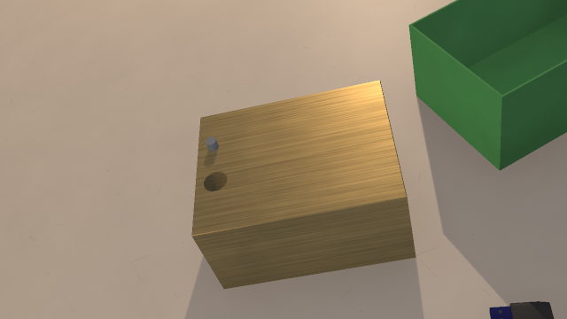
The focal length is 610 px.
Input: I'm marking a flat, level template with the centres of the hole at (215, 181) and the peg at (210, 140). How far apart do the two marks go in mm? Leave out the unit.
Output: 32
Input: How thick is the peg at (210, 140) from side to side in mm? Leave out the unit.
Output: 7
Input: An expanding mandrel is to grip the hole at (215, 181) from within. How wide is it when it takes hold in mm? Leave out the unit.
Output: 16
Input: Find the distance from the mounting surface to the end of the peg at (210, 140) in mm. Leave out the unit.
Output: 7
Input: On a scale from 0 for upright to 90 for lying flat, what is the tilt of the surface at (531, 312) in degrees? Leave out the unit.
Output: 90
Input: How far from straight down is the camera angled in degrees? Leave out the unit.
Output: 44
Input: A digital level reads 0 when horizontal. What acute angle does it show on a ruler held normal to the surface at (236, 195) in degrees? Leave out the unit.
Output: 90
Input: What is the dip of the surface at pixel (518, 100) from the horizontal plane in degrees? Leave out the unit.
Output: 90
